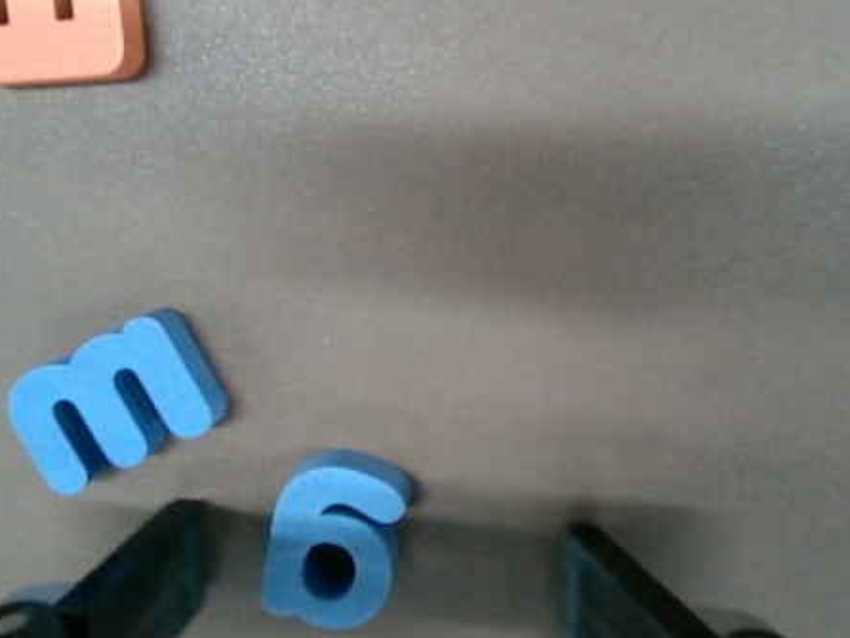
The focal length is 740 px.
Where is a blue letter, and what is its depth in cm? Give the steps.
Location: (96, 408)
Opposite edges: (28, 446), (205, 358)
Size in the image = sqrt((205 - 28)^2 + (446 - 358)^2) = 198 px
True size: about 3.7 cm
Distance from the camera = focal length * true size / size in the image = 740 * 3.7 / 198 = 13.8 cm
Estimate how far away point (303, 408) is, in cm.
13.9
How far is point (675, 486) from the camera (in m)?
0.135
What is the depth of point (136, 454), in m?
0.135
